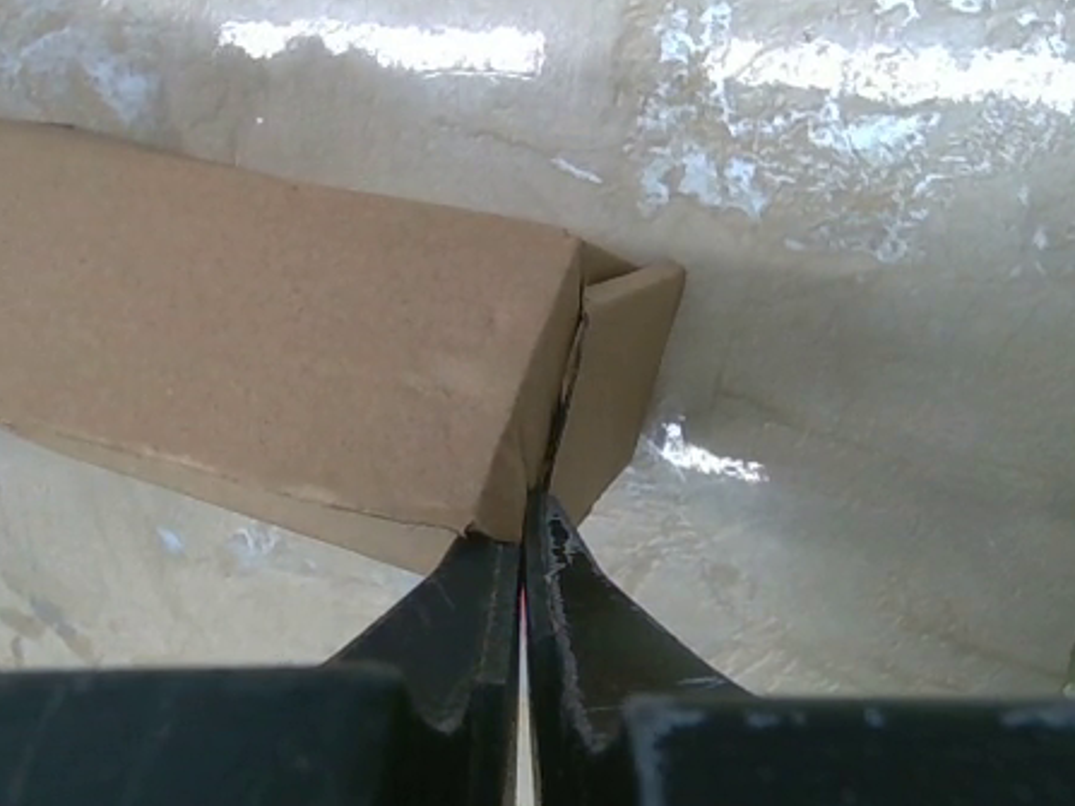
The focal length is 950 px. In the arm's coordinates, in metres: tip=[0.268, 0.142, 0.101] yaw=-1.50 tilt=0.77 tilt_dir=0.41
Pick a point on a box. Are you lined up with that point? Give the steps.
Box: at (359, 371)
Where the gripper would land if lowered straight down: (587, 461)
Gap right in the picture ≈ -0.015 m
Gap up in the picture ≈ 0.025 m
Picture right, in the arm's axes = (cos(yaw), sin(yaw)) = (cos(-1.50), sin(-1.50)) = (0.071, -0.997)
Picture up, in the arm's axes = (-sin(yaw), cos(yaw)) = (0.997, 0.071)
Move = gap right × picture right + gap up × picture up = -0.015 × (0.071, -0.997) + 0.025 × (0.997, 0.071) = (0.024, 0.017) m
Target = tip + move = (0.268, 0.142) + (0.024, 0.017) = (0.292, 0.159) m
Distance to move = √(0.024² + 0.017²) = 0.029 m
Lined up (within 0.02 m)? 0.029 ≥ 0.02, so no
